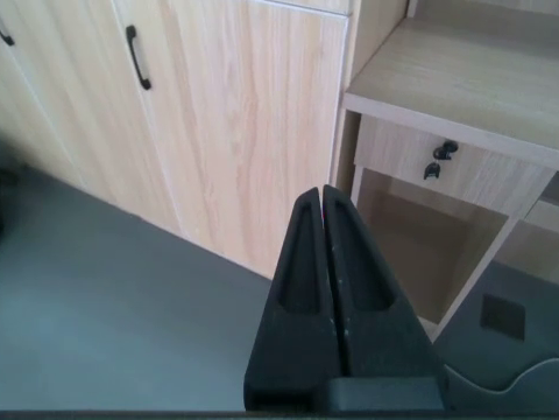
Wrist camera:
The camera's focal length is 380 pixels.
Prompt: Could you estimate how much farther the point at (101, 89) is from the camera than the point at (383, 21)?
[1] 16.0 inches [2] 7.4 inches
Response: 2

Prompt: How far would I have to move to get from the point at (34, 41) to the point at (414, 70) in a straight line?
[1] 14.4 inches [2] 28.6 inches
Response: 2

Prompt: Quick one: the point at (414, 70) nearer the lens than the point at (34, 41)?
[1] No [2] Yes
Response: 2

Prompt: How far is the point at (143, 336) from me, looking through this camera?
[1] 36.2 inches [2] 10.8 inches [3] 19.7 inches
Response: 1

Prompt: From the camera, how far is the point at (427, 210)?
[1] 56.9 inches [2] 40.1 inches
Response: 2

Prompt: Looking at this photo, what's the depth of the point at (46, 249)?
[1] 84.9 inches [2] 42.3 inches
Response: 2

